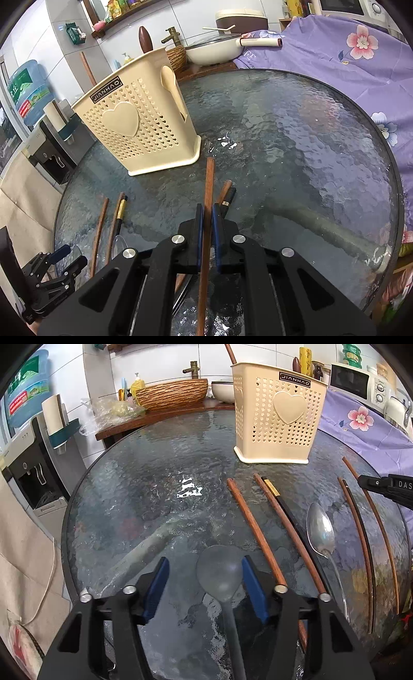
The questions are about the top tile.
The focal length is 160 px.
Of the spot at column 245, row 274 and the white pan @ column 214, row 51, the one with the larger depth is the white pan @ column 214, row 51.
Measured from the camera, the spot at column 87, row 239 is 190mm away.
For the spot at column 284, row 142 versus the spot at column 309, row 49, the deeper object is the spot at column 309, row 49.
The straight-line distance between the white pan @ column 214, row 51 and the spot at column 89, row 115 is 601mm.
